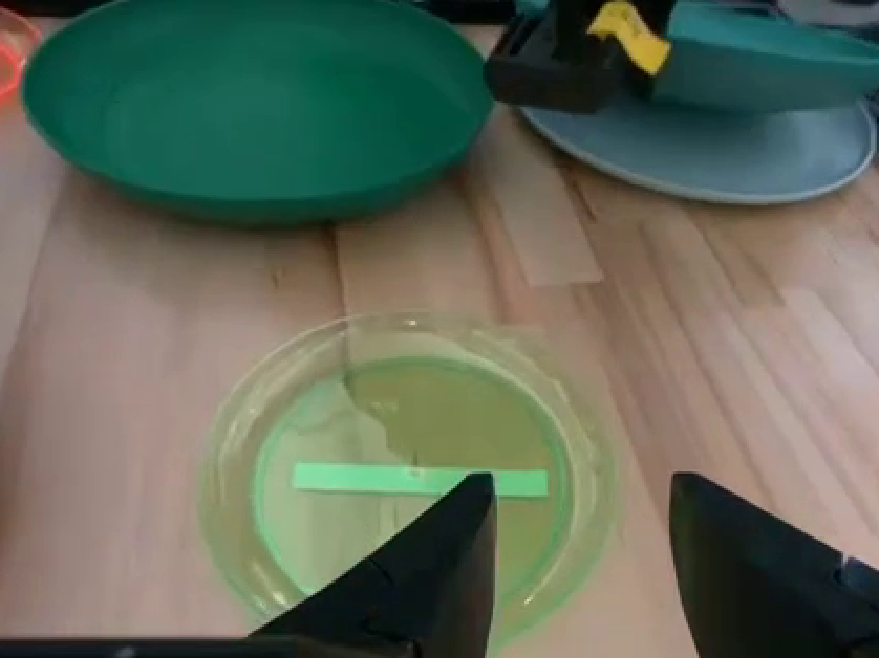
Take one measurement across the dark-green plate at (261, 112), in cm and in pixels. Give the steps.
Physical size ≈ 23.2 cm
Edge pixels: (26, 112), (487, 112)
Apparent size = 487 - 26 = 461 px
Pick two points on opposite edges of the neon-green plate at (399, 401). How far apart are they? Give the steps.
Physical size ≈ 15.6 cm
Edge pixels: (210, 450), (610, 499)
Apparent size = sqrt((610 - 210)^2 + (499 - 450)^2) = 403 px
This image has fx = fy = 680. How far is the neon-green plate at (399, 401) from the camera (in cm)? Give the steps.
Depth = focal length * physical size / apparent size = 680 * 15.6 / 403 = 26.3 cm
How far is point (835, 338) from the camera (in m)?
0.349
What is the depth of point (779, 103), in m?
0.383
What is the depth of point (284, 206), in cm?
31.9
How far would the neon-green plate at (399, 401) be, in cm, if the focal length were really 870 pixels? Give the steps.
Depth = focal length * physical size / apparent size = 870 * 15.6 / 403 = 33.7 cm
